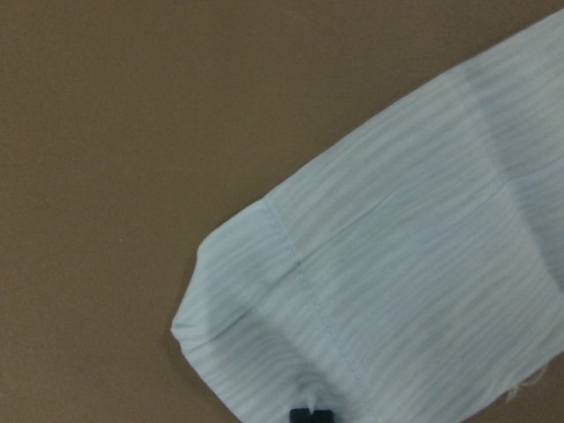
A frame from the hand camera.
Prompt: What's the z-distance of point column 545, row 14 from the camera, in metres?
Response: It's roughly 0.155 metres from the lens.

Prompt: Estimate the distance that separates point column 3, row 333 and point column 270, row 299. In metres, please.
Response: It's about 0.085 metres.

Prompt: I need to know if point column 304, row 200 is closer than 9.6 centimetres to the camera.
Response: No.

